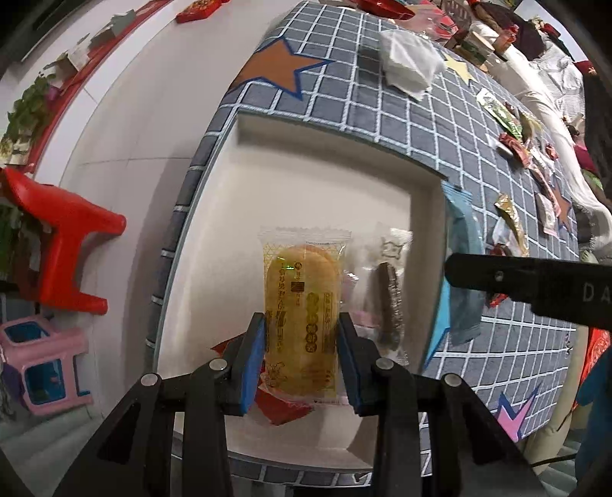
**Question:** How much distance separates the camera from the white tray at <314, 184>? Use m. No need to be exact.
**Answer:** 0.21 m

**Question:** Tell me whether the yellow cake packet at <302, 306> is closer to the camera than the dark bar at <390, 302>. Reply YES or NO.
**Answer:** YES

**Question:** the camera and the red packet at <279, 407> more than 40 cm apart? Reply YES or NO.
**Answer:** NO

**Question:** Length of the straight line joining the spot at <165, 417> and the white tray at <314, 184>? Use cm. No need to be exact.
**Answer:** 21 cm

